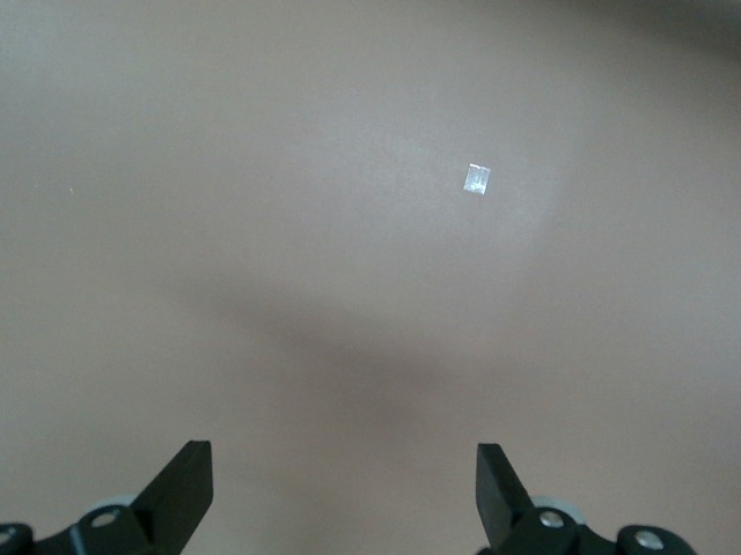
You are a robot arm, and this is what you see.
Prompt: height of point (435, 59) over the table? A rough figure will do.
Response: about 0 centimeters

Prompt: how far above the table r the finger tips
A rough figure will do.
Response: about 37 centimeters

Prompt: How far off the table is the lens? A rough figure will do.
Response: about 53 centimeters

